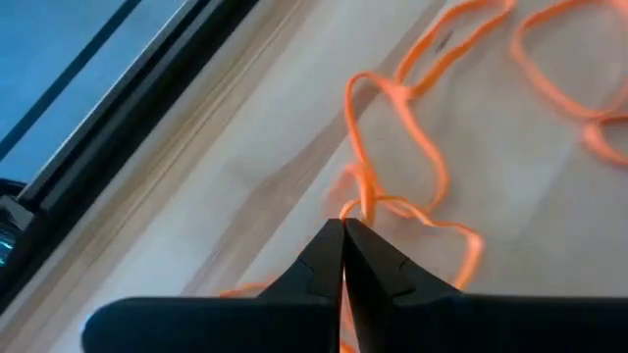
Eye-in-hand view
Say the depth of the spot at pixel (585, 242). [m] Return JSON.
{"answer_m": 0.129}
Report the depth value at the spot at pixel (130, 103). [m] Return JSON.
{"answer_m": 0.168}
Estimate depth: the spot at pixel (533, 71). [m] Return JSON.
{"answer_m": 0.151}
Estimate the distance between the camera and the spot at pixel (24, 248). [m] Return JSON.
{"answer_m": 0.157}
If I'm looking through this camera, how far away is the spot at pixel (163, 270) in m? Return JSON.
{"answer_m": 0.157}
